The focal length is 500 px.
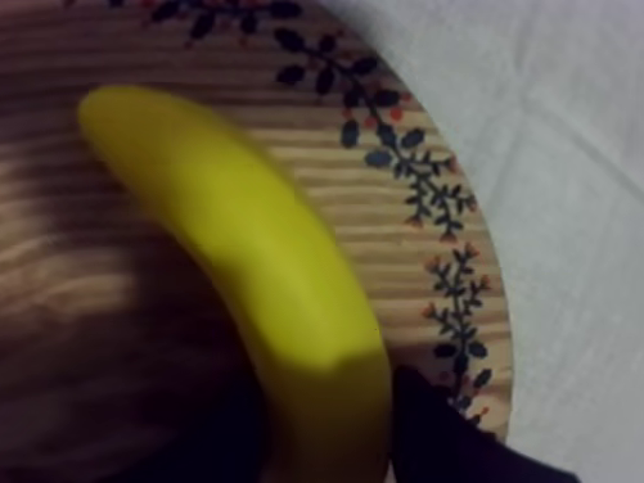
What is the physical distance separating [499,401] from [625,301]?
9.4cm

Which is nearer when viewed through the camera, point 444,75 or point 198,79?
point 198,79

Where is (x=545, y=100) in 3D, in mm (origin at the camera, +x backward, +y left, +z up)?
(-180, -90, 57)

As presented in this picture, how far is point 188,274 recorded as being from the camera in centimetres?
13.5

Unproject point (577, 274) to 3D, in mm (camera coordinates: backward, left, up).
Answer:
(-190, -108, -14)

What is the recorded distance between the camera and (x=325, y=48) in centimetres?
13.8

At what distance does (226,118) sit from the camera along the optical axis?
0.436 ft

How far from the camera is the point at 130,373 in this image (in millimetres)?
132

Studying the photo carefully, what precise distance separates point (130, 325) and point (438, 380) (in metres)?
0.098

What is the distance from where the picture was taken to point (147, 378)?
5.27 inches

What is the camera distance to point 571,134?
0.185 m

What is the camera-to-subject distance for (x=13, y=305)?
0.121 metres

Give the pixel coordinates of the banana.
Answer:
(255, 257)

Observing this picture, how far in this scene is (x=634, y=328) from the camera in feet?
0.680

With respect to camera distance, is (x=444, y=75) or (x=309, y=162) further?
(x=444, y=75)

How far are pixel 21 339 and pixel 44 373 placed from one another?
0.039ft

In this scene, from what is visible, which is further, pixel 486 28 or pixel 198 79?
pixel 486 28

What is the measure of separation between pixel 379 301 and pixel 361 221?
2.5 centimetres
